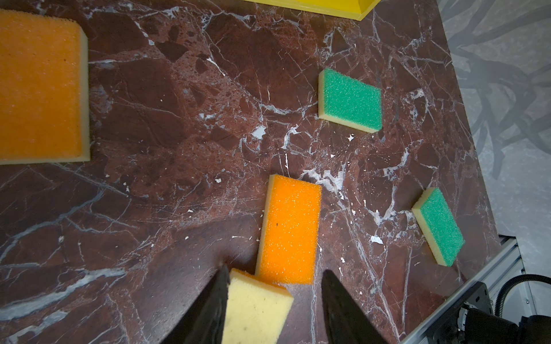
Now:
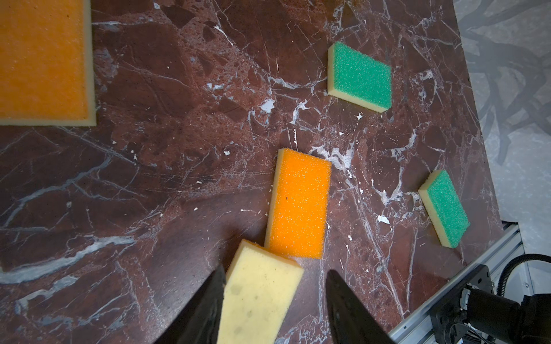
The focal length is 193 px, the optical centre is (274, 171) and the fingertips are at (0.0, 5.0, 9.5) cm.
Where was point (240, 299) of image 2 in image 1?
[229, 331]
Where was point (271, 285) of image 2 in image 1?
[260, 316]
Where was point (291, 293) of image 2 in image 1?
[281, 322]
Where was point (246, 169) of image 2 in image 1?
[237, 196]
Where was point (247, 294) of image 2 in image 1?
[236, 325]
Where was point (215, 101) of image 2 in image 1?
[207, 130]
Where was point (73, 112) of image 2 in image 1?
[67, 151]
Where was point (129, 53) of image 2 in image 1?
[124, 89]
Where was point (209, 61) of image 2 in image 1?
[202, 92]
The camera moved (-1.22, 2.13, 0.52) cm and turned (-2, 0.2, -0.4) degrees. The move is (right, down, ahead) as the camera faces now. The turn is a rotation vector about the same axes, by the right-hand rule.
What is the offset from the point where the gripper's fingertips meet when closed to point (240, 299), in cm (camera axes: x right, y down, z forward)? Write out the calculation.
Match in image 1: (229, 331)
Lens distortion: small, but non-square pixels can throw off triangulation
Depth: about 17.6 cm
Right of the camera: about -3.0 cm
Down from the camera: about 11.0 cm
From the fingertips = (right, down, depth) - fingertips = (-3.0, 11.0, 17.6) - (0.0, 5.0, 9.5) = (-3.0, 6.0, 8.1) cm
Between the fingers? no
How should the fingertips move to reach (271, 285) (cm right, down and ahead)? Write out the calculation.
Match in image 1: (260, 316)
Lens distortion: small, but non-square pixels can throw off triangulation
Depth: about 18.5 cm
Right of the camera: about -0.3 cm
Down from the camera: about 10.3 cm
From the fingertips = (right, down, depth) - fingertips = (-0.3, 10.3, 18.5) - (0.0, 5.0, 9.5) = (-0.3, 5.3, 9.0) cm
Between the fingers? no
